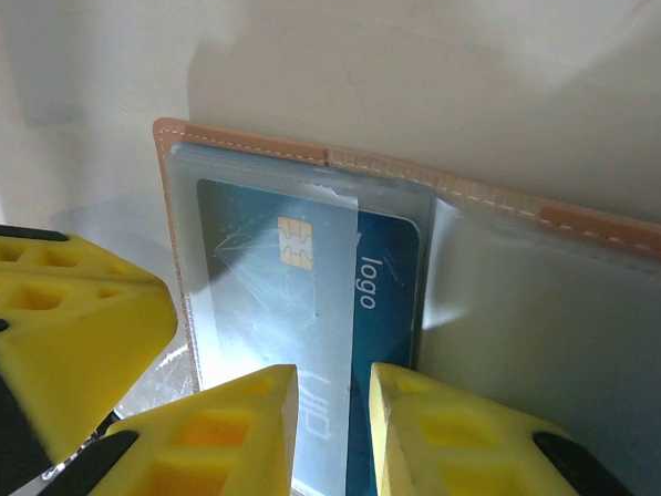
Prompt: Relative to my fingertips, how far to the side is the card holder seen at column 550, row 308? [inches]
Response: Right: 1.3 inches.

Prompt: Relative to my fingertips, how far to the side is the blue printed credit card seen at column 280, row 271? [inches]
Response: Left: 0.5 inches.

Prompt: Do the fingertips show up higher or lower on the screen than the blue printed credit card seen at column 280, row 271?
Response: Lower.

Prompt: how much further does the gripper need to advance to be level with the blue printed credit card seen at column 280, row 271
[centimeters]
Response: Approx. 1.6 centimeters.

